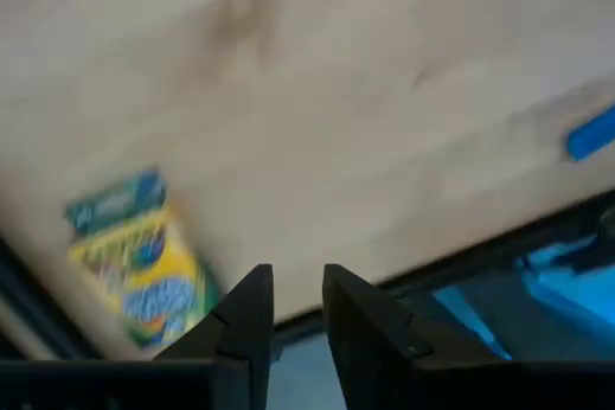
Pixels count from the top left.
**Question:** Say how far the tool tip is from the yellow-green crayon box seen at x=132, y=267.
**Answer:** 6.8 in

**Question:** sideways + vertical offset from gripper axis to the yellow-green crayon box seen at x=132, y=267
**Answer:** 3.7 in to the left, 2.4 in down

